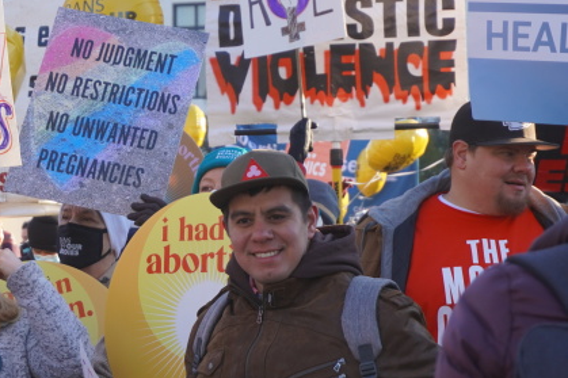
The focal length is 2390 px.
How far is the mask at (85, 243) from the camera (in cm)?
615.0
